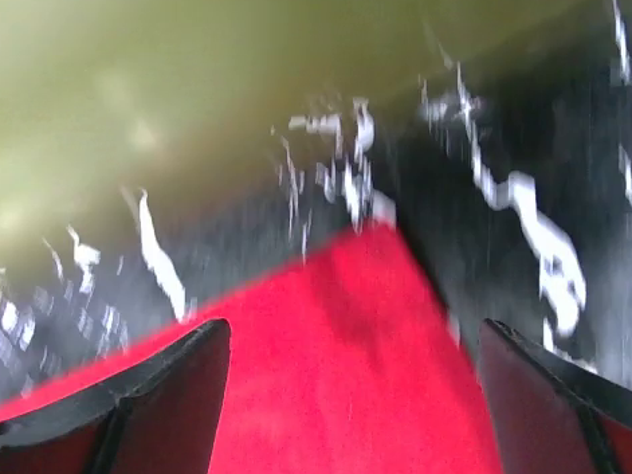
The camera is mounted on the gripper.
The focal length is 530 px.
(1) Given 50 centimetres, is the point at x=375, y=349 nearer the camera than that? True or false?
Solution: True.
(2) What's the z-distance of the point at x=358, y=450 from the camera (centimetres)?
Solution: About 20.8 centimetres.
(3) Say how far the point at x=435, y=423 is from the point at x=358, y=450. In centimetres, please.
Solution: About 3.5 centimetres.
